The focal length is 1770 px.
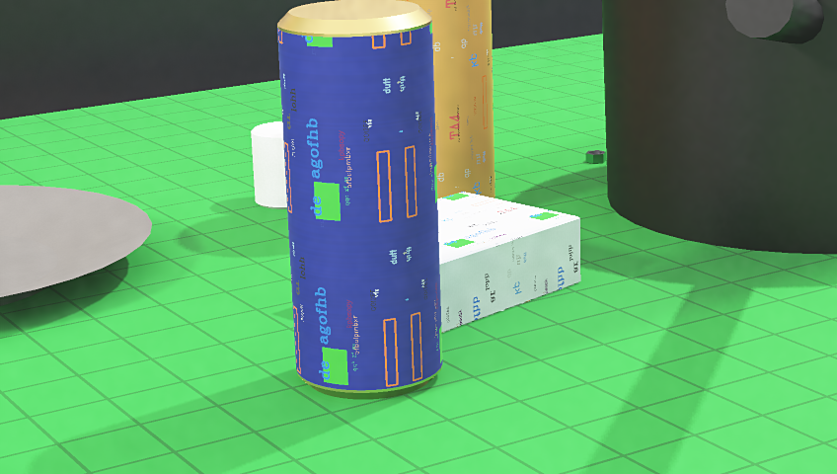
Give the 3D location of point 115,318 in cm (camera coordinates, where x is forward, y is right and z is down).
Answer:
(71.6, -12.3, 3.3)

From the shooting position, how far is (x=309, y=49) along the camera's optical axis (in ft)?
1.924

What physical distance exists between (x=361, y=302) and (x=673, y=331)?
0.455 feet

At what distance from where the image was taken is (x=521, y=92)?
1126 millimetres

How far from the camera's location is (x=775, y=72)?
2.463 feet

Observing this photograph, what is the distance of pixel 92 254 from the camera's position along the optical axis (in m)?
0.766

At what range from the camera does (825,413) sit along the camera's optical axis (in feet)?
1.951

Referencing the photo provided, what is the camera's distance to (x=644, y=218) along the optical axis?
2.680 ft

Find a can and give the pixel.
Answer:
(361, 196)

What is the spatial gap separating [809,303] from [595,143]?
294mm

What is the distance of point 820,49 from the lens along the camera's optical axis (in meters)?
0.743

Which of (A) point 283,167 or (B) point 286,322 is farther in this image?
(A) point 283,167

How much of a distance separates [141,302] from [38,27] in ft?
1.738

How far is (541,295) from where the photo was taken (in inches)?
28.49

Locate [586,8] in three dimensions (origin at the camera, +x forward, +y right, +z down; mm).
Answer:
(1454, 138, -188)

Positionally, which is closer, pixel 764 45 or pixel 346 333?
pixel 346 333

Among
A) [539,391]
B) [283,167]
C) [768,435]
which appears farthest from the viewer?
[283,167]

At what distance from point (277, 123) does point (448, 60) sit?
0.383 feet
